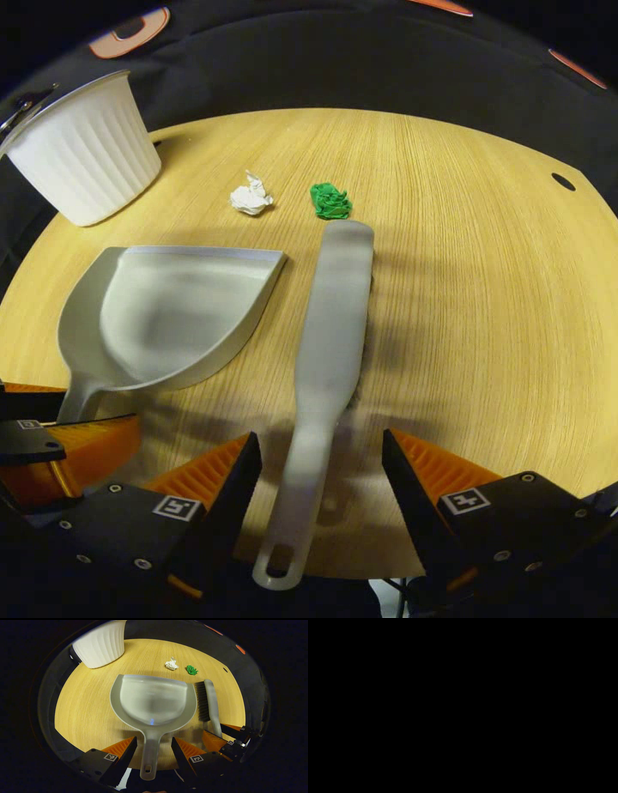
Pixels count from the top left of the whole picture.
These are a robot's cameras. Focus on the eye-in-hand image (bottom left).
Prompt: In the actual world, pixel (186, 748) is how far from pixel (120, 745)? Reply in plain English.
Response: 4.1 inches or so.

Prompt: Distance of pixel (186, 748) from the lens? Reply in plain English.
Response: 3.8 inches.

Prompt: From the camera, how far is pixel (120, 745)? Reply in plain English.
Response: Approximately 3.9 inches.

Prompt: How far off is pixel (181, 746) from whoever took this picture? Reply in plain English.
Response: Roughly 4.0 inches from the viewpoint.

